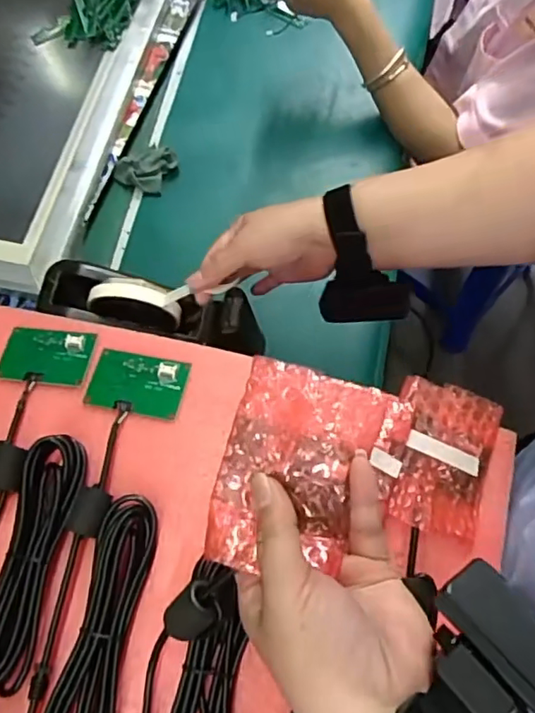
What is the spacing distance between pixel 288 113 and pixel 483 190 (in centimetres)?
39.4

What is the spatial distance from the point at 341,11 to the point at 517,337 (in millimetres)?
924

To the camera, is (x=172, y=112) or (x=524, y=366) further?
(x=524, y=366)

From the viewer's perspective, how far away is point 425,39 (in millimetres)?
811

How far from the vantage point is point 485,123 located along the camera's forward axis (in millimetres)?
617

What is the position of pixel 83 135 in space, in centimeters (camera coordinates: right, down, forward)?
(-20.8, -25.0, 63.6)

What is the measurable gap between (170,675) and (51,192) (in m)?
0.488

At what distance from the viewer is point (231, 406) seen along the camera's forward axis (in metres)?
0.399

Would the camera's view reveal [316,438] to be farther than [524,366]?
No

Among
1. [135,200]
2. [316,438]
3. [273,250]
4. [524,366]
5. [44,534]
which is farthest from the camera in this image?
[524,366]

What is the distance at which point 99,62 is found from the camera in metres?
0.708

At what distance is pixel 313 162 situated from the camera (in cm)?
67.3

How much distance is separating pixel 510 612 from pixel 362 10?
623 millimetres

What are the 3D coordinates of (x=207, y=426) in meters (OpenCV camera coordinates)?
(-0.042, 0.048, 0.393)

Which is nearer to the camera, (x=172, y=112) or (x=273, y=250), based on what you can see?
(x=273, y=250)

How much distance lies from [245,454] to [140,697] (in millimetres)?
172

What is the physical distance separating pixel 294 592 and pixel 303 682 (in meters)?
0.033

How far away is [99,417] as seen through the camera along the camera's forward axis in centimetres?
39.5

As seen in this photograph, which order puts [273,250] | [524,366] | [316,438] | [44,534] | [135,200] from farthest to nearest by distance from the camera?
[524,366] > [135,200] > [273,250] > [44,534] > [316,438]

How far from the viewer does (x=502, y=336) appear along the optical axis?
1321 mm

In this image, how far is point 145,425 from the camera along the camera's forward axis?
393 mm

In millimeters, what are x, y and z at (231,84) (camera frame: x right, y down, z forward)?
(-44, -328, 680)

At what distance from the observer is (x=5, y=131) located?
0.682 meters
